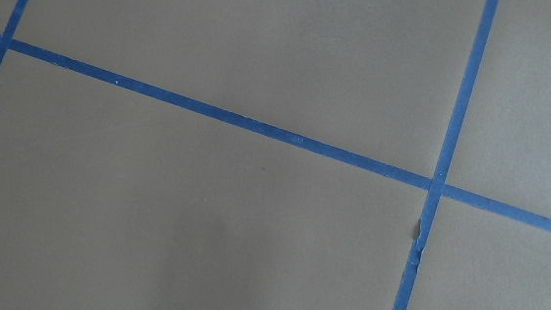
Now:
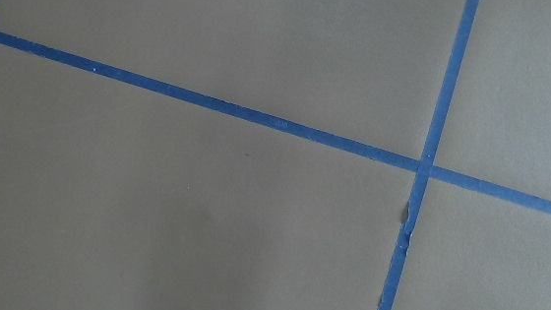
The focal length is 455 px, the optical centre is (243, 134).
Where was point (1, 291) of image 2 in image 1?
[20, 296]
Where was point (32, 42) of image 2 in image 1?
[57, 54]
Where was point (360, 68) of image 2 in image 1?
[375, 87]
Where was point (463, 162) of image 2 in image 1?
[475, 182]
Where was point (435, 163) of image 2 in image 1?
[447, 182]
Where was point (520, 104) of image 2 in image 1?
[530, 126]
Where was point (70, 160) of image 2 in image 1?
[90, 170]
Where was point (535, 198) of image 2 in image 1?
[544, 218]
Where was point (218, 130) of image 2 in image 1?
[236, 144]
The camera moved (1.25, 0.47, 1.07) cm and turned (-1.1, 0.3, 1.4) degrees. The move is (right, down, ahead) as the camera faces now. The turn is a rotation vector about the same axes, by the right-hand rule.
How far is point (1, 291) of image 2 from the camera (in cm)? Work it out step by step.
Same point in image 1: (20, 296)
Lens distortion: small
Without the rotation = (20, 296) rotated by (1.1, -0.3, -1.4) degrees = (22, 292)
Shift in x = 22 - 1 = 21 px
Pixels from centre = 22 - 243 = -221 px
Depth = (focal length * move right - pixels from centre * move ahead) / shift = (455 * 1.25 - (-221) * 1.07) / 21 = (568.75 - (-236.47)) / 21 = 805.22 / 21 = 38.3 cm
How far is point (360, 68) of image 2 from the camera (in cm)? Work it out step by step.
Same point in image 1: (375, 87)
Lens distortion: small
Without the rotation = (375, 87) rotated by (1.1, -0.3, -1.4) degrees = (371, 75)
Shift in x = 371 - 360 = 11 px
Pixels from centre = 371 - 243 = 128 px
Depth = (focal length * move right - pixels from centre * move ahead) / shift = (455 * 1.25 - 128 * 1.07) / 11 = (568.75 - 136.96) / 11 = 431.79 / 11 = 39.3 cm
